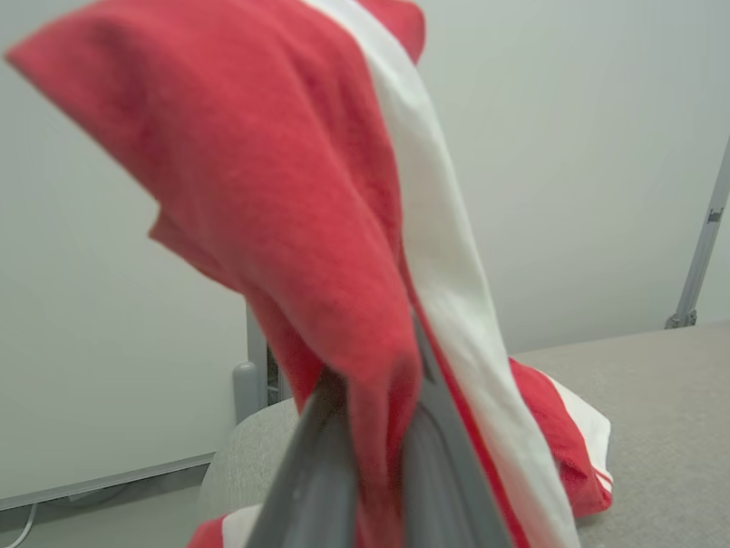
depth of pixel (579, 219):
92.9 cm.
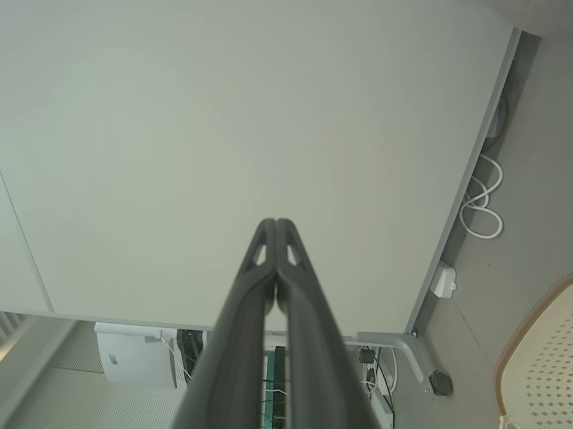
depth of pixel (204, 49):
57.3 cm.
